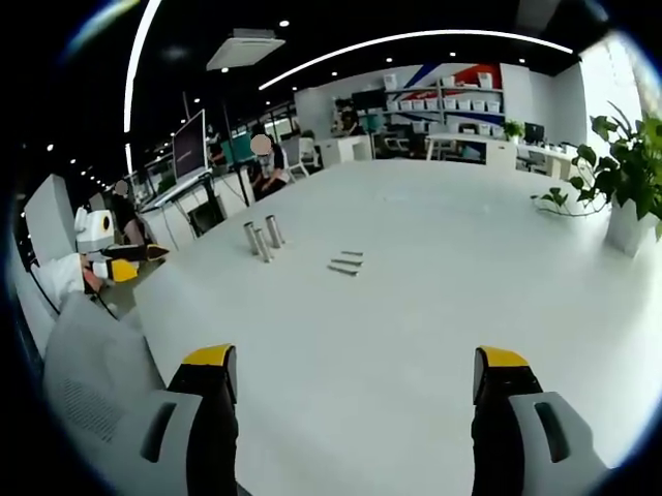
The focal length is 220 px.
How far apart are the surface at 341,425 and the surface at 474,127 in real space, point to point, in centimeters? Just about 542.7 cm.
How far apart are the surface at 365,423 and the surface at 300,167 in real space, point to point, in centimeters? Just about 268.3 cm.
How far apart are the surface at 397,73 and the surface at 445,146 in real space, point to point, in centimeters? Just about 225.4 cm.
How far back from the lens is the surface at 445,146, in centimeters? Maybe 399.9 cm.
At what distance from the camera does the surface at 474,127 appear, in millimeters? Around 3680 mm.
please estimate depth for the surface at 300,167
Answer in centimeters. That's 249.2 cm.
